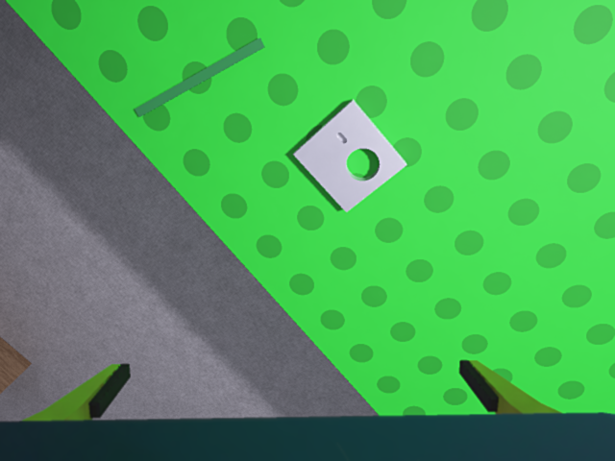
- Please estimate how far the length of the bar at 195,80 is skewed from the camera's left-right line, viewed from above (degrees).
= 26
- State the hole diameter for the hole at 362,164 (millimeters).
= 32
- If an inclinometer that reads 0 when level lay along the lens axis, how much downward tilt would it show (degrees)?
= 65
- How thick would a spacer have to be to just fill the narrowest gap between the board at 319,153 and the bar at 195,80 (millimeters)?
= 86
